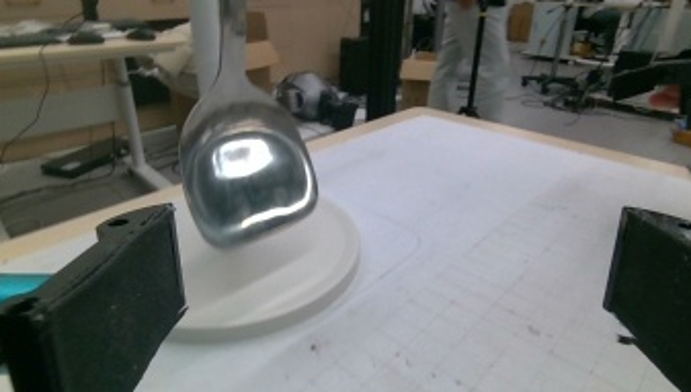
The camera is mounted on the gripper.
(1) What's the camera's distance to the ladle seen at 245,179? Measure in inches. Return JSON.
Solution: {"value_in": 10.5}
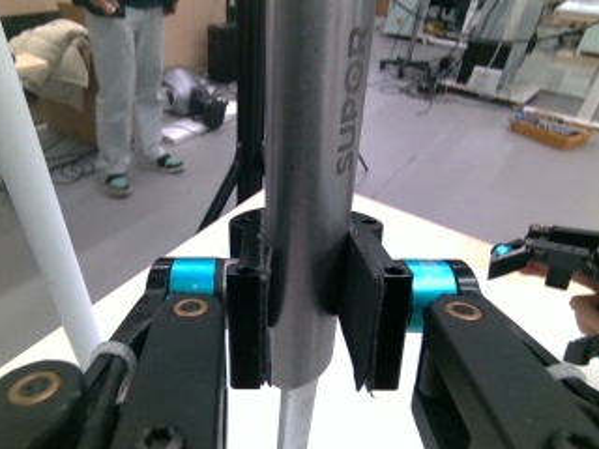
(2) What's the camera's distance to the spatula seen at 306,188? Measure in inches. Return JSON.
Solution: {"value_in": 3.2}
